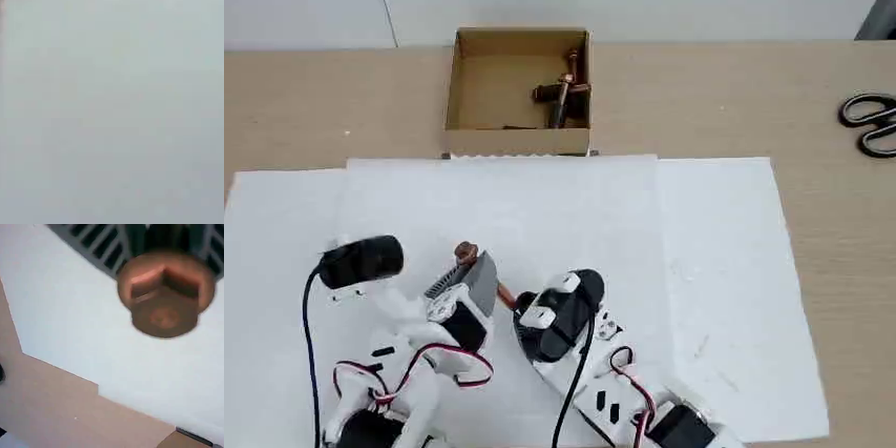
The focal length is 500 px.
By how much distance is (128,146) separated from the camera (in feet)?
0.790

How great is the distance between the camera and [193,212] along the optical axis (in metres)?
0.223

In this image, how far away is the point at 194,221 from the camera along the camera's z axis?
22.1 centimetres

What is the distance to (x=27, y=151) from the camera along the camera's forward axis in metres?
0.235

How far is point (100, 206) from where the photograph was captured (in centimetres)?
22.1

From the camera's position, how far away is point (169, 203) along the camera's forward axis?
22.4cm

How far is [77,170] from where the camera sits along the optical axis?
0.758 feet

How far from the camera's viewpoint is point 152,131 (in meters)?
0.247
